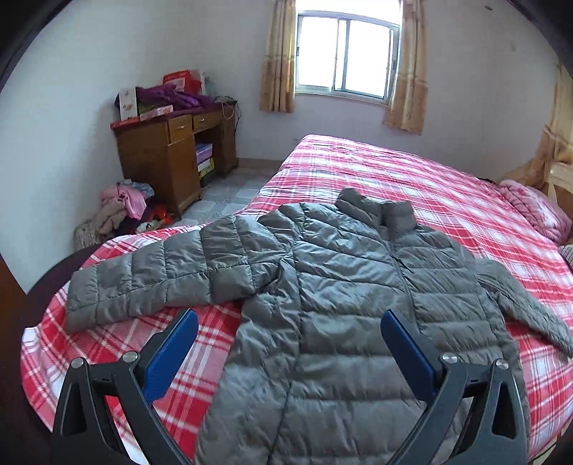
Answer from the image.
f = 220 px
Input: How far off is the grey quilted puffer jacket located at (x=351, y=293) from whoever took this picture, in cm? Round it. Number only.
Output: 31
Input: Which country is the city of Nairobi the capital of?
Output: Nairobi is the capital of Kenya.
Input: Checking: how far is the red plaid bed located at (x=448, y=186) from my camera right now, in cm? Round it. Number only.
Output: 81
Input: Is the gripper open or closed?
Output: The gripper is open, with its two black jaws apart.
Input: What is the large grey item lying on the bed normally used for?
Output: It is a jacket, worn to keep a person warm.
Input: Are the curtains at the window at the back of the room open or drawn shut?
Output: They are open, with one hanging at each side of the window.
